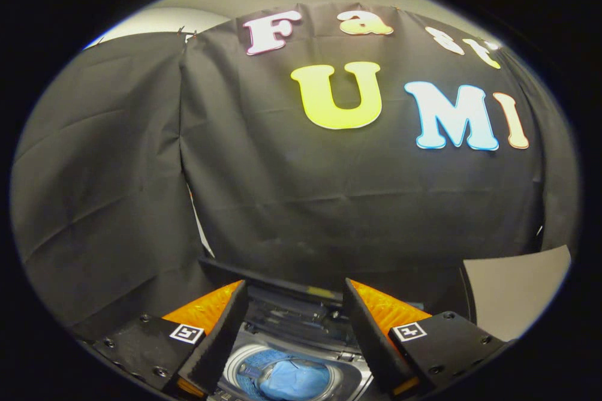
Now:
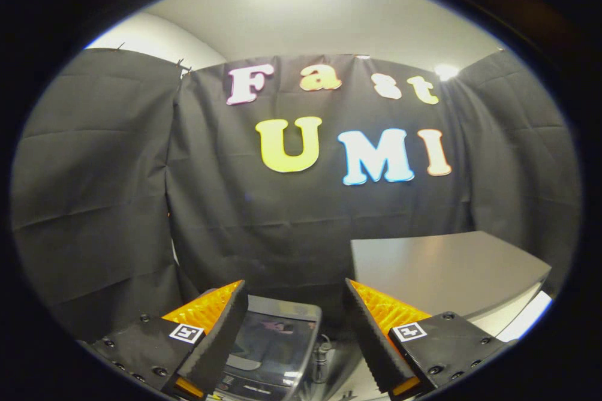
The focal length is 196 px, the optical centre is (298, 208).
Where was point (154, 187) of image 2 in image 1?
[168, 166]
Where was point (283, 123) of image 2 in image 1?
[329, 68]
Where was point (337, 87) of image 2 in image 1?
[389, 32]
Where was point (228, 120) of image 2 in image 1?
[252, 73]
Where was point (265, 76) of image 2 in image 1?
[292, 22]
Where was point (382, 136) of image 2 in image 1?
[459, 92]
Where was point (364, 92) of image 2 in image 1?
[424, 41]
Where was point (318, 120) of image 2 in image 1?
[375, 66]
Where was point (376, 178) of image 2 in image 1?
[457, 142]
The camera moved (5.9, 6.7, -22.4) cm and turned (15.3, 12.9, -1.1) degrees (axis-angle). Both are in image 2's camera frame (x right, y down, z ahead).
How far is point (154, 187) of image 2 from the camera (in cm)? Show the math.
Same point in image 1: (168, 166)
Lens distortion: too large to triangulate
Depth: about 72.8 cm
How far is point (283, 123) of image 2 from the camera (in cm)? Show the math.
Same point in image 1: (329, 68)
Lens distortion: too large to triangulate
Depth: about 91.0 cm
